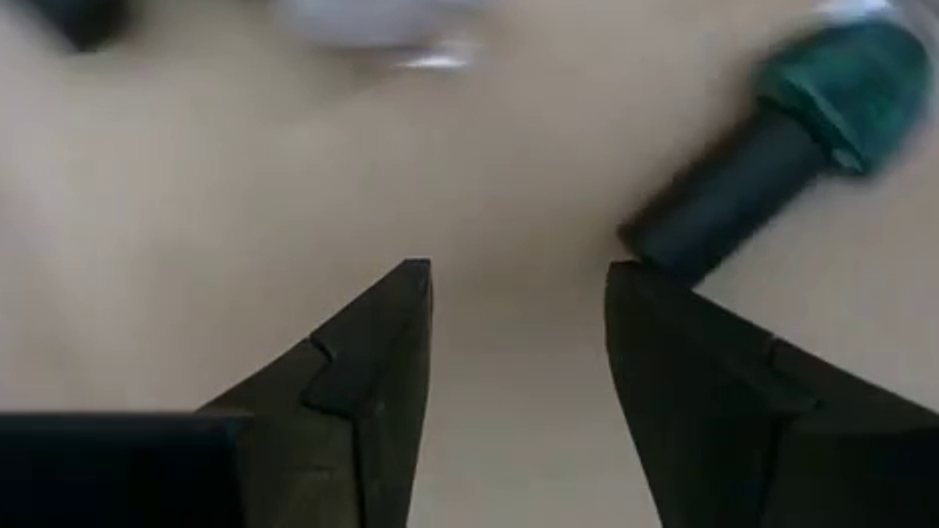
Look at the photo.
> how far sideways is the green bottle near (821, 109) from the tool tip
right: 0.046 metres
